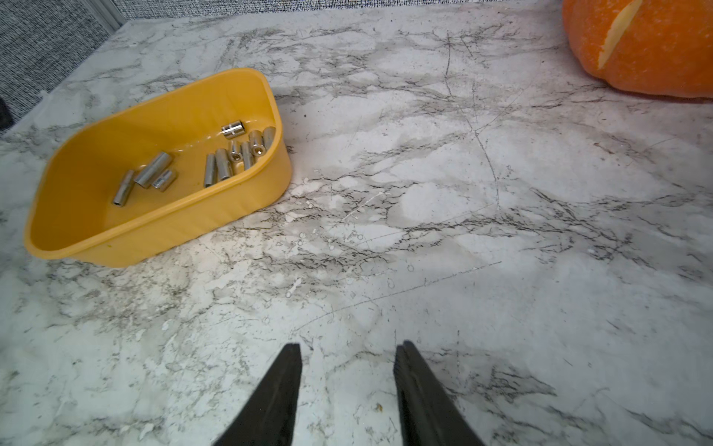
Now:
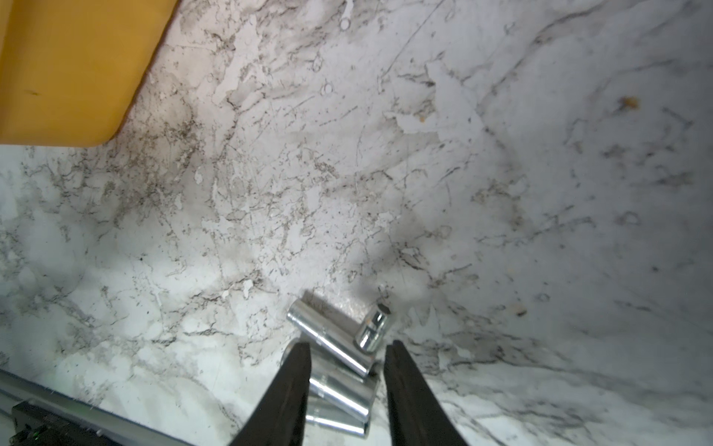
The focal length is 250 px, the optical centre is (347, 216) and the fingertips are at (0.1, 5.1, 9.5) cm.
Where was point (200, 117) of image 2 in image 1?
[191, 290]
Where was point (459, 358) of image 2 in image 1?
out of view
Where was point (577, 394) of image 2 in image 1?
out of view
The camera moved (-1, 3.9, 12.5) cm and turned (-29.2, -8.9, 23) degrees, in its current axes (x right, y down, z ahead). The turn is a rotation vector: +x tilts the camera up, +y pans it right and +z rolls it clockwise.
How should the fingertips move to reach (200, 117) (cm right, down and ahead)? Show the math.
Same point in image 1: (191, 290)
Lens distortion: small, but non-square pixels can throw off triangulation
Estimated depth ≈ 15.4 cm
Right of the camera ≈ -9.1 cm
Down from the camera ≈ -5.7 cm
From the fingertips = (right, down, depth) − fingertips = (-9.1, -5.7, 15.4) − (0.1, 5.1, 9.5) = (-9.2, -10.8, 5.9) cm
Between the fingers? no
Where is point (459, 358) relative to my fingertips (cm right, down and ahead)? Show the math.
Same point in image 1: out of view, so can't triangulate
Estimated depth ≈ 10.9 cm
Right of the camera ≈ 4.9 cm
Down from the camera ≈ 5.8 cm
From the fingertips = (right, down, depth) − fingertips = (4.9, 5.8, 10.9) − (0.1, 5.1, 9.5) = (4.8, 0.7, 1.4) cm
Between the fingers? maybe
